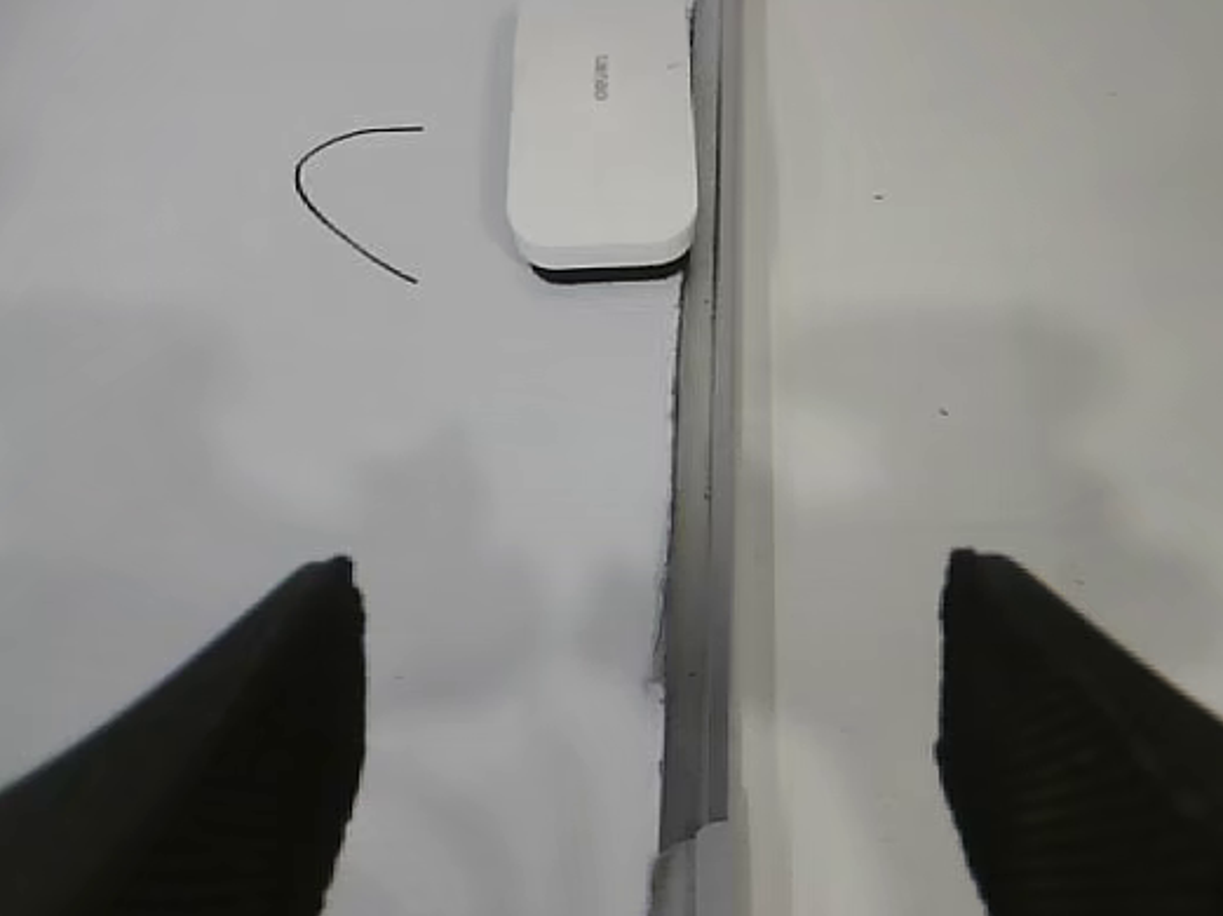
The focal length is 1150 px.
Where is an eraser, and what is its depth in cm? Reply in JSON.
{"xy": [597, 128], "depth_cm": 40.7}
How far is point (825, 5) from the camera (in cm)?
49.5
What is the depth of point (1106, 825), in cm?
8.2
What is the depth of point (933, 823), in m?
0.309
